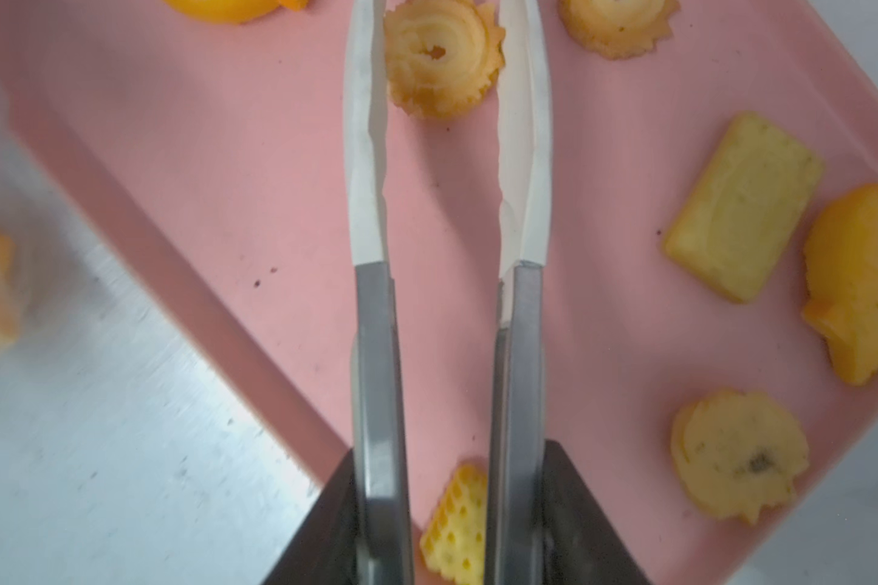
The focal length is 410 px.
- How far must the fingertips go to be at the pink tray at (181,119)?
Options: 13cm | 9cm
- 13cm
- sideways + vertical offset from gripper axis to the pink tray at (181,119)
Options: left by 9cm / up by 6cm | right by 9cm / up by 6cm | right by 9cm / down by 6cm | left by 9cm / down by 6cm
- left by 9cm / up by 6cm
